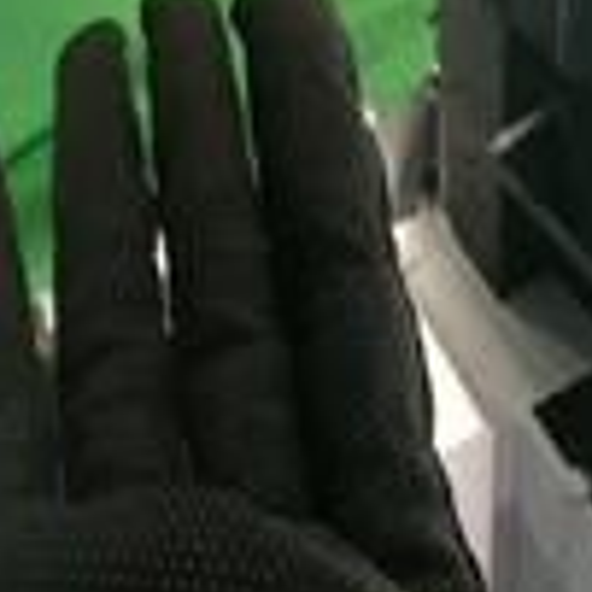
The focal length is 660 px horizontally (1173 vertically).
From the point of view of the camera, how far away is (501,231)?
3.274 m

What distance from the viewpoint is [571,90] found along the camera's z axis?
271.0 cm

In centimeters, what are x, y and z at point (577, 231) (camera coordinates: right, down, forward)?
(106.9, -14.7, 283.1)

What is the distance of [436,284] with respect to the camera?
11.766 feet

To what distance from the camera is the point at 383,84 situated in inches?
64.09

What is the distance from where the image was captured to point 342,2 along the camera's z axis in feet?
5.073

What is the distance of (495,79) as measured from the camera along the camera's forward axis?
2.899 meters

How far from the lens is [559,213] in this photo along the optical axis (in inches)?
113.58

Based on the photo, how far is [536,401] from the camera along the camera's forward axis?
10.276ft

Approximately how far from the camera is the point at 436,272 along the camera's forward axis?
361.6 cm
